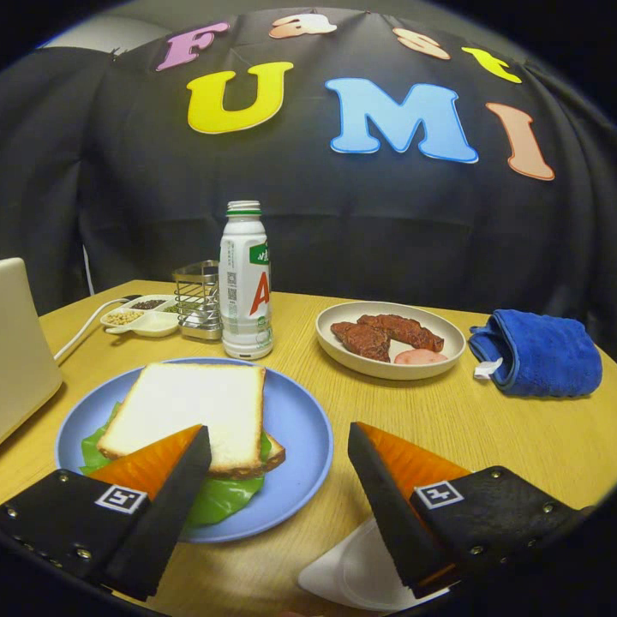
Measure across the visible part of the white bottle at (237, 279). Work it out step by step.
Physical size ≈ 5.6 cm
Opposite edges: (218, 281), (269, 278)
Size in pixels = √((269 - 218)² + (281 - 278)²) = 51 px
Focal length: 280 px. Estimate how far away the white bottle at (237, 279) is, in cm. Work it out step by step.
Distance from the camera = focal length × physical size / size in pixels = 280 × 5.6 / 51 = 30.7 cm
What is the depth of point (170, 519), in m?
0.070
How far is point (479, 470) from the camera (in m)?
0.149
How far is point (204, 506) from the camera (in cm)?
12.8
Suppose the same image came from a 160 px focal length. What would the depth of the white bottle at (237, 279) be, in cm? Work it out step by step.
Distance from the camera = focal length × physical size / size in pixels = 160 × 5.6 / 51 = 17.6 cm
